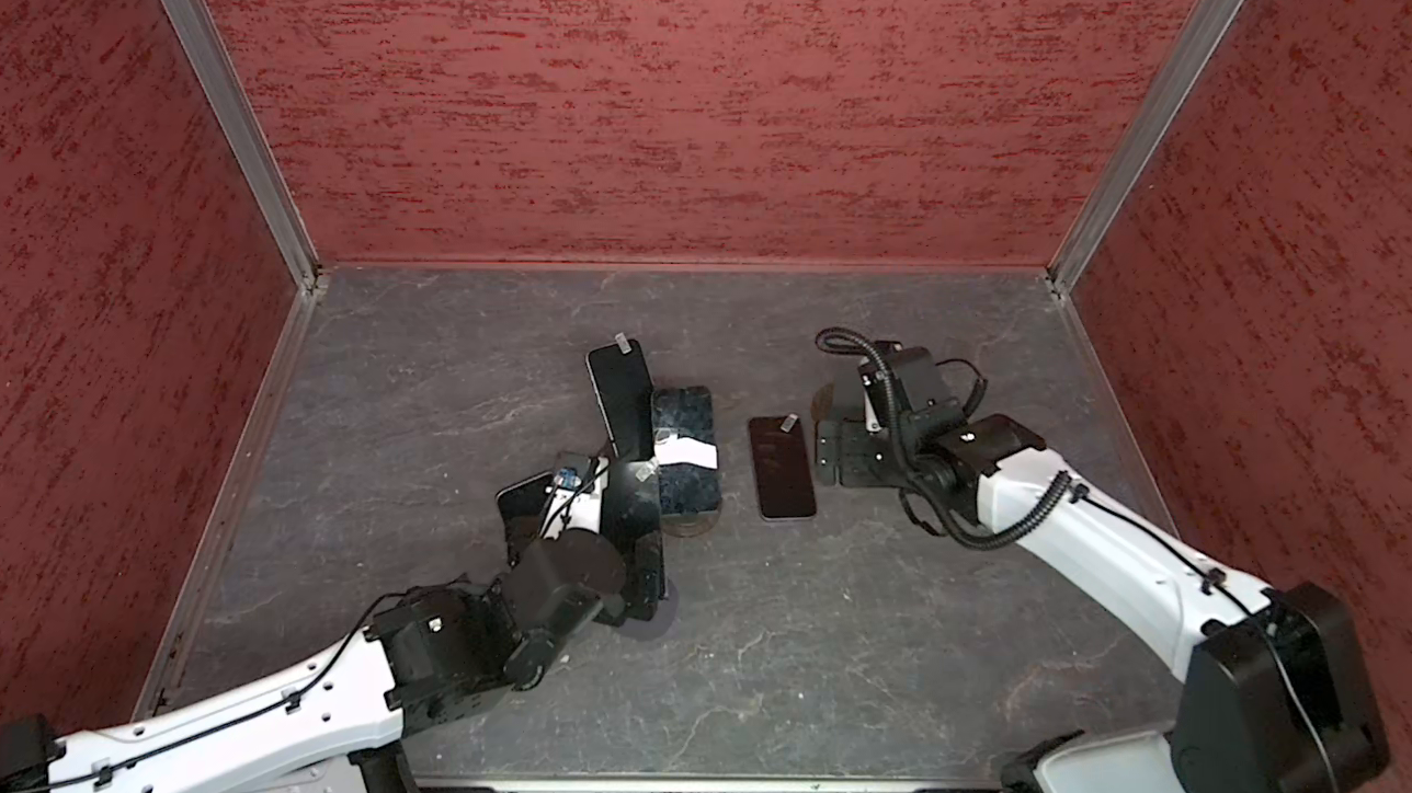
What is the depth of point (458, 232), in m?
1.219
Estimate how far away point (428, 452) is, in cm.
102.9
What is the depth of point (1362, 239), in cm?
75.5
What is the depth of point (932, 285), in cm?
122.5
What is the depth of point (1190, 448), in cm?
99.5
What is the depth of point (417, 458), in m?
1.021
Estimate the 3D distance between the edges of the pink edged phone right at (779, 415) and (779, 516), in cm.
13.6
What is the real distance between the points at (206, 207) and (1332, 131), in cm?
125.9
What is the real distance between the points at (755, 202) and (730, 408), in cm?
31.2
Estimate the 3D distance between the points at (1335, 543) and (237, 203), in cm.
133.2
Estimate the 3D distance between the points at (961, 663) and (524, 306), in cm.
73.8
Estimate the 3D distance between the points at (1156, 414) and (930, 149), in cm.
46.4
